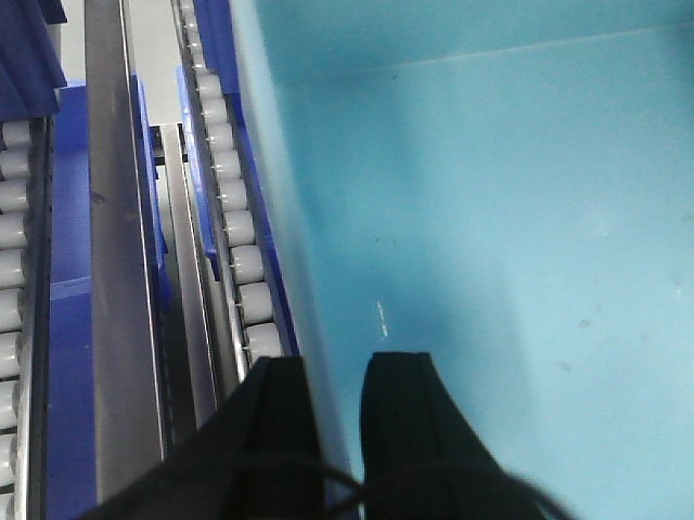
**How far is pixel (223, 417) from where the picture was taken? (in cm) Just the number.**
8.7

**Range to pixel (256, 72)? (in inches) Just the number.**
5.1

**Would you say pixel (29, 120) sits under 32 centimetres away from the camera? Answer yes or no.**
no

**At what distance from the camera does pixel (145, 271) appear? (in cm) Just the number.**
39.4

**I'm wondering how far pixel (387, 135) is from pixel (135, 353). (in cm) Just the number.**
22.9

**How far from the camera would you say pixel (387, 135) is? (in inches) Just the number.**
8.3

